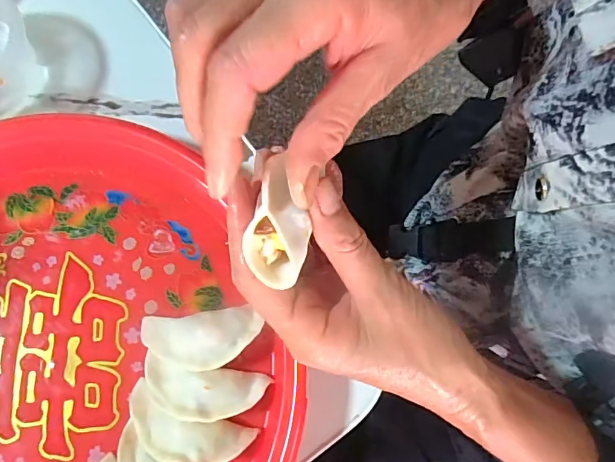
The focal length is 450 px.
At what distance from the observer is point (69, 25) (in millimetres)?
348

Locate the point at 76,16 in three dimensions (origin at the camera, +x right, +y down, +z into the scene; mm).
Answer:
(-180, -166, 351)

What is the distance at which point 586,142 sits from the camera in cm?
20.5

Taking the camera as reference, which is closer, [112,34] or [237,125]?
[237,125]

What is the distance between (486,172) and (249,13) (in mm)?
238

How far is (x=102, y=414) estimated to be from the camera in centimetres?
27.0

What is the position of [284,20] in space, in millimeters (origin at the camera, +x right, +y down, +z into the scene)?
(-8, -70, 155)

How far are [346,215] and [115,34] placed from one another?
26.3cm

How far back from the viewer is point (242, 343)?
27.1cm

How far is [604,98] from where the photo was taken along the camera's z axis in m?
0.205

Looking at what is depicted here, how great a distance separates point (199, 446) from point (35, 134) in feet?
0.752

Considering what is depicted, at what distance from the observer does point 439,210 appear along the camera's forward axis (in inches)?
14.31

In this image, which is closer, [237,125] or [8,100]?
[237,125]

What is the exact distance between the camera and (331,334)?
19.4 cm

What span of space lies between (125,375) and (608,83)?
0.988 feet

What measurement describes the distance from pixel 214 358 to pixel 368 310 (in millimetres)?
116

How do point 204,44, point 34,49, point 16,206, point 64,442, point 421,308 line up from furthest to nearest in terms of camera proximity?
point 34,49
point 16,206
point 64,442
point 421,308
point 204,44

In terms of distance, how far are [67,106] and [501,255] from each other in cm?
33.2

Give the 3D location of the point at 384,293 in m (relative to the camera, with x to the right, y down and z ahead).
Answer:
(0.033, 0.028, 0.195)

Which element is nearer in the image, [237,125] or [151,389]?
[237,125]

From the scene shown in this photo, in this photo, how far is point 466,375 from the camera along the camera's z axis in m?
0.204

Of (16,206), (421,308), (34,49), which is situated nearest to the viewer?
(421,308)

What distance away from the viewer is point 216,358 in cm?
26.5
